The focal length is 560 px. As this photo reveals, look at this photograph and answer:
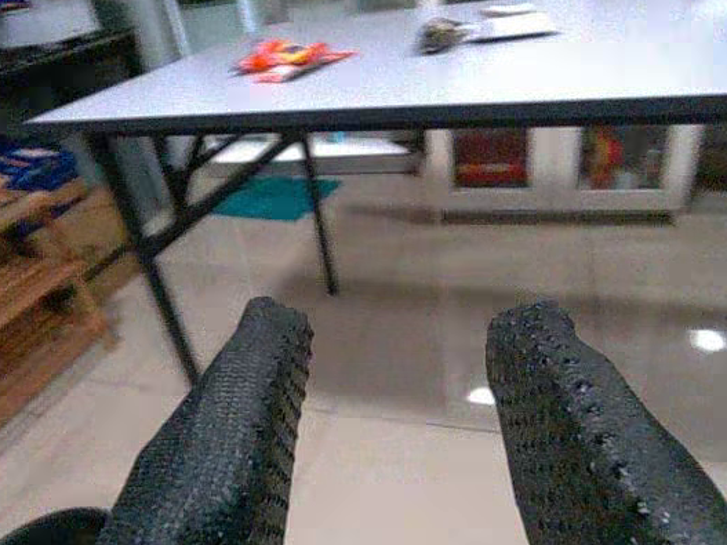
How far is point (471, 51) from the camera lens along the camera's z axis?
73.0cm

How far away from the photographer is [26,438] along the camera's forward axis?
1.182 meters

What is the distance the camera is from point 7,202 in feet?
3.819

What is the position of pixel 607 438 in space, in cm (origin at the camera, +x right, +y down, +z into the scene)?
(2.7, 1.9, 6.2)

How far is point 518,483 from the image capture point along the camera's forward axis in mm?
87

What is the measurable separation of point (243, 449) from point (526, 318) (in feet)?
0.182

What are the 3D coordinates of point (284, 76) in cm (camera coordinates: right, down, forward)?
(-10.5, -25.7, 73.6)

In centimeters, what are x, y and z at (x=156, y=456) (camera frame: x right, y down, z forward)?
(-2.3, 2.0, 6.1)

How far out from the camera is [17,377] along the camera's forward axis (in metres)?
1.289

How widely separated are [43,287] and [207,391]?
1.320 meters

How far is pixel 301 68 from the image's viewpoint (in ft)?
2.476

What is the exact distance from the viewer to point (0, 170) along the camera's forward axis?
137.3cm

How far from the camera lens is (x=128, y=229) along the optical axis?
0.843m

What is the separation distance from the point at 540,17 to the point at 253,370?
2.608 feet

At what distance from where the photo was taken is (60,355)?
1.310 meters
